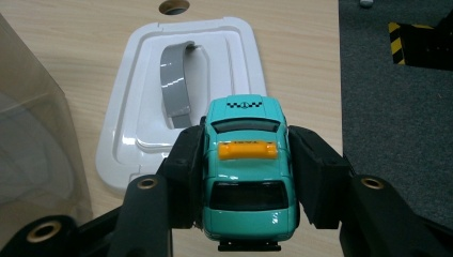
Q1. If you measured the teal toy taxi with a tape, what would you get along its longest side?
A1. Roughly 6.1 cm at its longest.

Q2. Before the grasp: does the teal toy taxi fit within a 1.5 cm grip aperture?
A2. no

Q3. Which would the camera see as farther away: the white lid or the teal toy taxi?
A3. It's the white lid.

